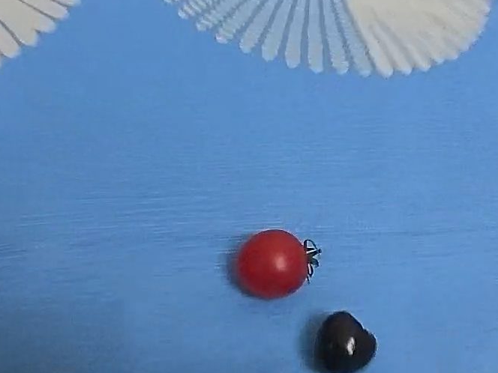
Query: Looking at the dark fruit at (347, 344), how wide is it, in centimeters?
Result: In reality, the dark fruit at (347, 344) is 2.6 cm wide.
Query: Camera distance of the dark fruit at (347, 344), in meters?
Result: The range from the camera to the dark fruit at (347, 344) is 0.236 m.
